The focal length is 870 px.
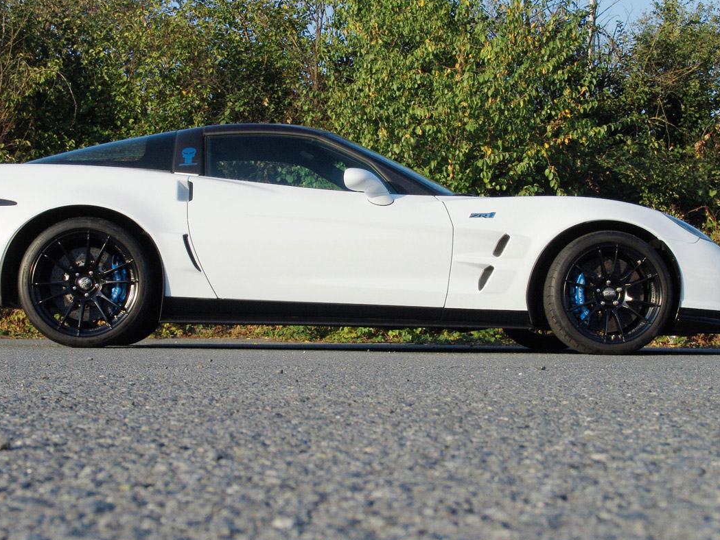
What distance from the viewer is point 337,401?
288 centimetres

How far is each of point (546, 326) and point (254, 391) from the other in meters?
2.52

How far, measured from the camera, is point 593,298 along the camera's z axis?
5081 mm

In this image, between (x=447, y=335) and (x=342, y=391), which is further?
(x=447, y=335)

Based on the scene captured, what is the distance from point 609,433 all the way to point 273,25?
12.5 meters

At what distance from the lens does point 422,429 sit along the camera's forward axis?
7.84 ft

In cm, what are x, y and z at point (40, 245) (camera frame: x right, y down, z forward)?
(-180, -14, 488)

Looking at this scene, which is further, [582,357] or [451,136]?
[451,136]

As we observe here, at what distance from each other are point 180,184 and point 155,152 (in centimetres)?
31

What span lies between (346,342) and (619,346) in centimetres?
358

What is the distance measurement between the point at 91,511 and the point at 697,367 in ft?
11.4

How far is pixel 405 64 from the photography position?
381 inches

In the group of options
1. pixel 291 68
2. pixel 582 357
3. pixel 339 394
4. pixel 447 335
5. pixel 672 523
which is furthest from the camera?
pixel 291 68

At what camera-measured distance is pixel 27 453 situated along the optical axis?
2.05 meters

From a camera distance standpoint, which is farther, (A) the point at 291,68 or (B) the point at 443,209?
(A) the point at 291,68

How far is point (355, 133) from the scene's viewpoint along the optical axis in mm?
9790

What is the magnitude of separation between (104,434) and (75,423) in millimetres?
198

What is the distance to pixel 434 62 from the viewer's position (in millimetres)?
10123

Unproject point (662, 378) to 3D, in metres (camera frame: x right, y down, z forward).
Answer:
(1.25, 0.45, 3.67)

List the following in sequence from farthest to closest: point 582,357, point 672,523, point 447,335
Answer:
point 447,335, point 582,357, point 672,523

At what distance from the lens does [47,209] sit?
16.1ft

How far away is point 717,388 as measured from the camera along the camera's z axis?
3.38 m

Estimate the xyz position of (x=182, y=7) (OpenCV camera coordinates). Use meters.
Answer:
(-2.65, -3.92, 12.91)
